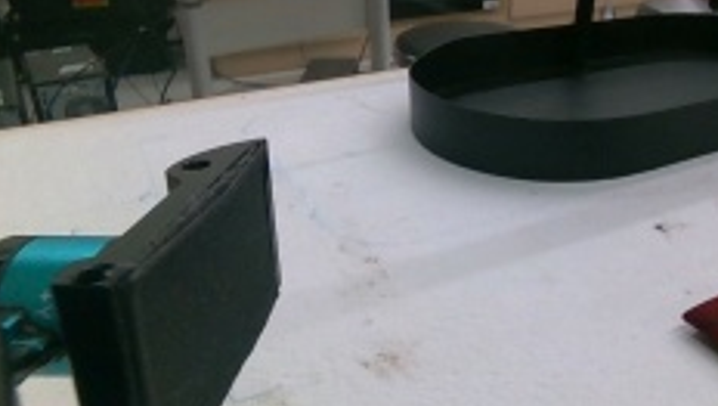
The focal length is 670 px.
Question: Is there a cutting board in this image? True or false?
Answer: False

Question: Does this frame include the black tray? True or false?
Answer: True

